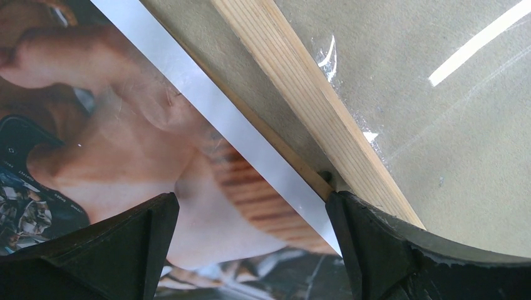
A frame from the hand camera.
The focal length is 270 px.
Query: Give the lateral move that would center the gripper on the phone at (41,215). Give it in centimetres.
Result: 13.2 left
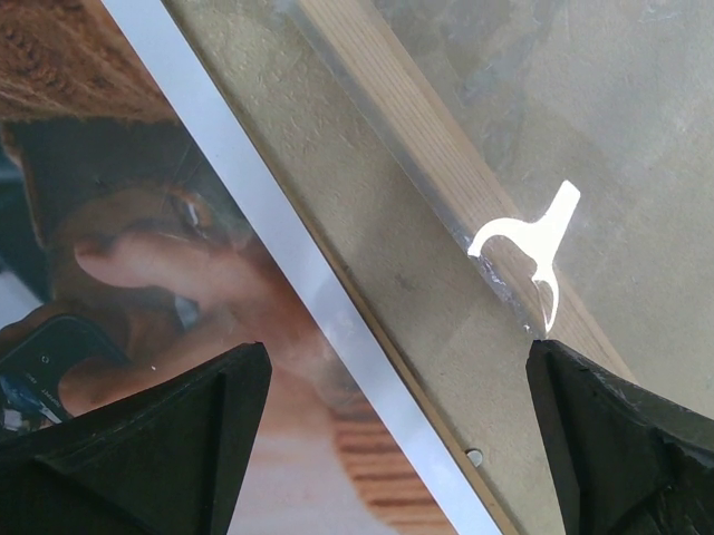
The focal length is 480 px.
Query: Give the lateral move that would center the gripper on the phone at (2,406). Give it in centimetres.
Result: 15.6 left
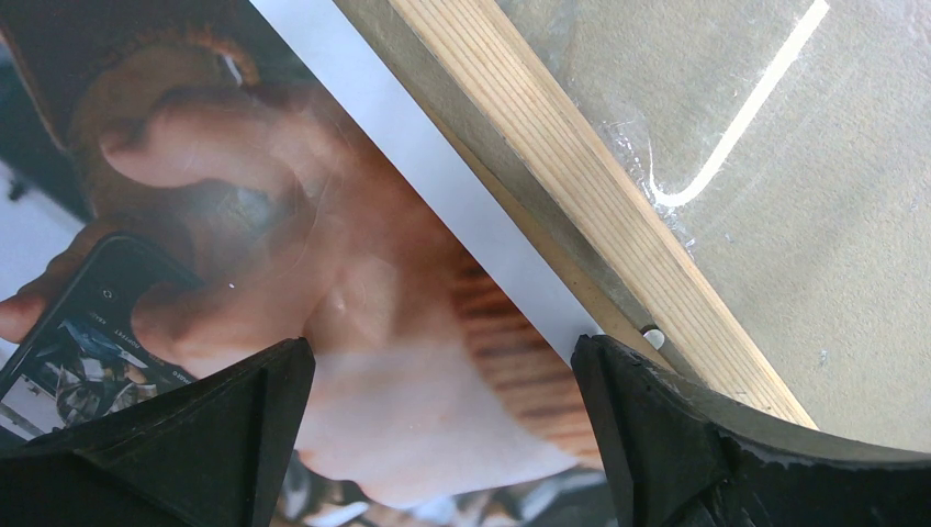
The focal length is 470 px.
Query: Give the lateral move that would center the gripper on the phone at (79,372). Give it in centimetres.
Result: 12.7 left
